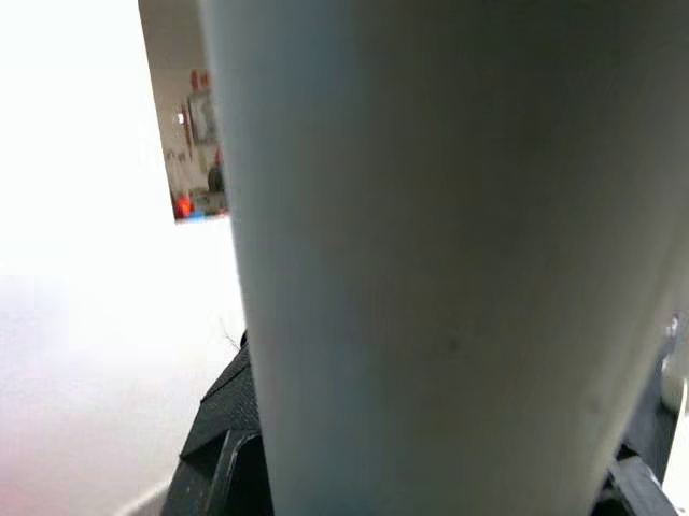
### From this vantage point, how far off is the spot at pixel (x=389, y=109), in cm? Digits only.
4.5

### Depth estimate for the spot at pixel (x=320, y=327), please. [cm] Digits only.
5.4

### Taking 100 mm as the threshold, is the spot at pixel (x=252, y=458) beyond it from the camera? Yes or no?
No.

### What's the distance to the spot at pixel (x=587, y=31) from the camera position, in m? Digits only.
0.043

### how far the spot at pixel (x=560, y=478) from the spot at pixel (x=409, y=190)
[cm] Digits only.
4.7

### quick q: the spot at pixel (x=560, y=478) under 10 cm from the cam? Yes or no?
Yes.

